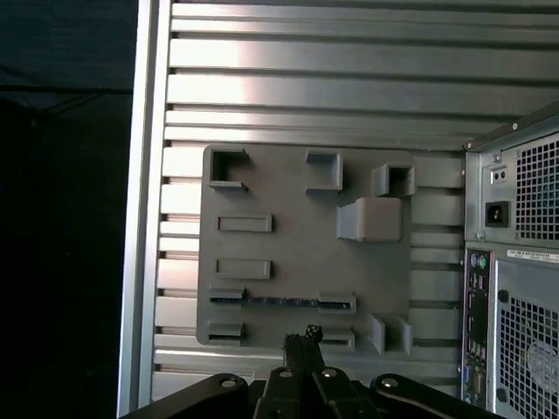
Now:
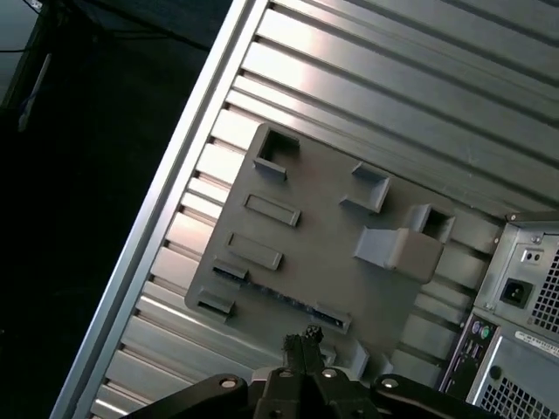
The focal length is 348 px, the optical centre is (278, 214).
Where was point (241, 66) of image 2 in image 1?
[167, 101]
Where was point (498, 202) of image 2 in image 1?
[451, 137]
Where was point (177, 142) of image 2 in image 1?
[134, 194]
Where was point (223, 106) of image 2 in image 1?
[164, 145]
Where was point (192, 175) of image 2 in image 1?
[160, 220]
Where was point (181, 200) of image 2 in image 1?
[158, 246]
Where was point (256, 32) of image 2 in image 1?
[169, 65]
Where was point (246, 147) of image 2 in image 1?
[200, 175]
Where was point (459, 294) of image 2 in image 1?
[449, 235]
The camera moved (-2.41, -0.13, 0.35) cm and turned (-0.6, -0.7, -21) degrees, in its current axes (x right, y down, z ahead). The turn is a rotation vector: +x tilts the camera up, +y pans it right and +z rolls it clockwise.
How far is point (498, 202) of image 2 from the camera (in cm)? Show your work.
In image 1: (451, 137)
Lens distortion: small
With the camera's turn undone = (451, 137) rotated by (0.6, 0.7, 21) degrees = (473, 201)
Disparity in x = 473 - 498 = -25 px
Pixels from centre = 473 - 278 = 195 px
Depth = (focal length * move right - pixels from centre * move ahead) / disparity = (348 * (-2.41) - 195 * 0.35) / (-25) = (-838.68 - 68.25) / (-25) = -906.93 / (-25) = 36.3 cm
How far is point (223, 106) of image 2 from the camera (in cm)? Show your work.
In image 1: (164, 145)
Lens distortion: small
With the camera's turn undone = (164, 145) rotated by (0.6, 0.7, 21) degrees = (201, 106)
Disparity in x = 201 - 223 = -22 px
Pixels from centre = 201 - 278 = -77 px
Depth = (focal length * move right - pixels from centre * move ahead) / disparity = (348 * (-2.41) - (-77) * 0.35) / (-22) = (-838.68 - (-26.95)) / (-22) = -811.73 / (-22) = 36.9 cm
